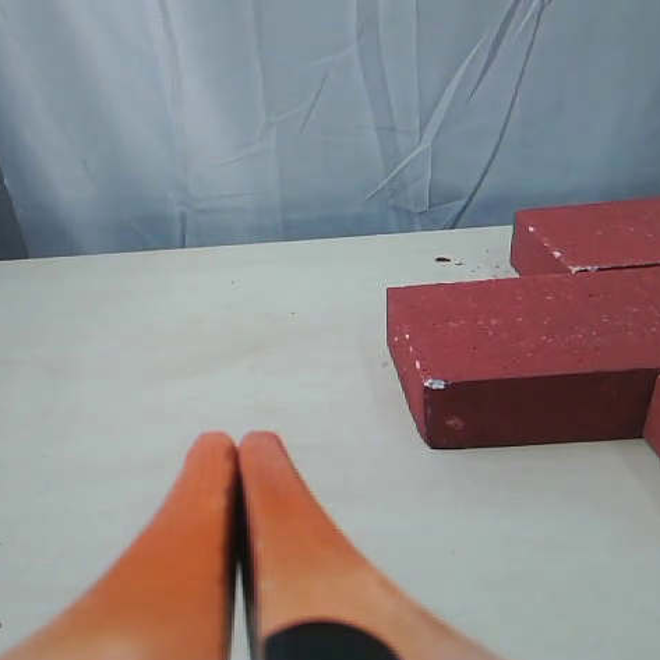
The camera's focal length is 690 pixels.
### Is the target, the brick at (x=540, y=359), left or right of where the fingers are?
right

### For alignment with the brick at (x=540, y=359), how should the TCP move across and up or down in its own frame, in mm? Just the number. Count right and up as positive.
(174, -95)

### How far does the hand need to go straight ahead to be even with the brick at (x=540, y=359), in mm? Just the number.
255

